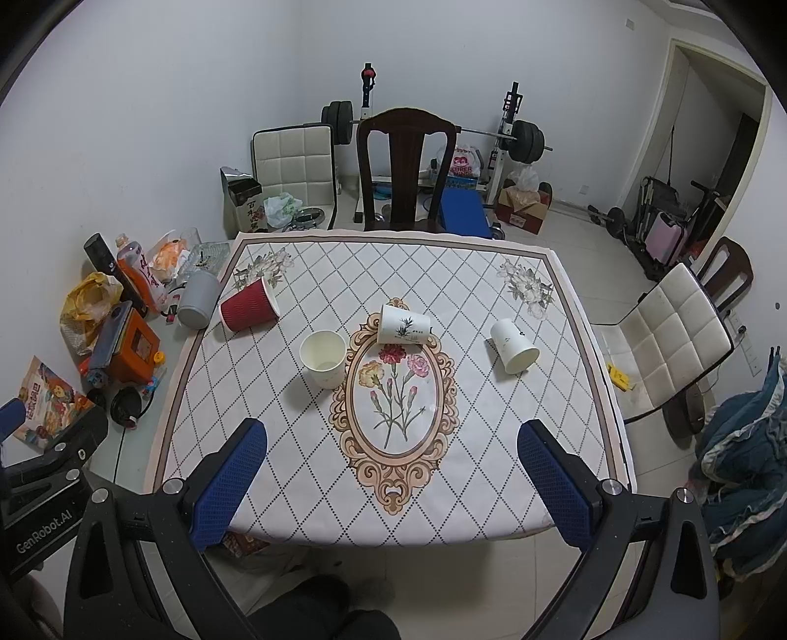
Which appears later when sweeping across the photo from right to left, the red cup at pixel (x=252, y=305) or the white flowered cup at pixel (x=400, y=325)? the red cup
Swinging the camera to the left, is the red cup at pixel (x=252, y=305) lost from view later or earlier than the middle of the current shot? later
